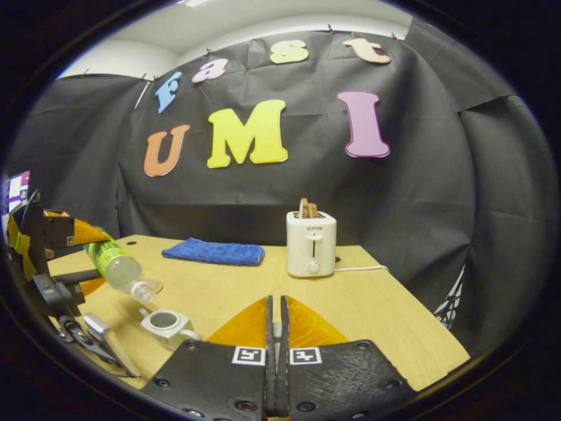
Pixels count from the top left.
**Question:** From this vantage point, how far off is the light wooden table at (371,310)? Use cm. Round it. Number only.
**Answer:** 27

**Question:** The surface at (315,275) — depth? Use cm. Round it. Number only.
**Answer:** 43

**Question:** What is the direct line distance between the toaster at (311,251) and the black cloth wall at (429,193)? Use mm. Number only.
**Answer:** 502

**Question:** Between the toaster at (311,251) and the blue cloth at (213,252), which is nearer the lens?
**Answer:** toaster

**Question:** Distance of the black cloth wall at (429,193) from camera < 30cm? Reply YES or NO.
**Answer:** NO.

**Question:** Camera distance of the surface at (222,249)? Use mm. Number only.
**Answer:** 603

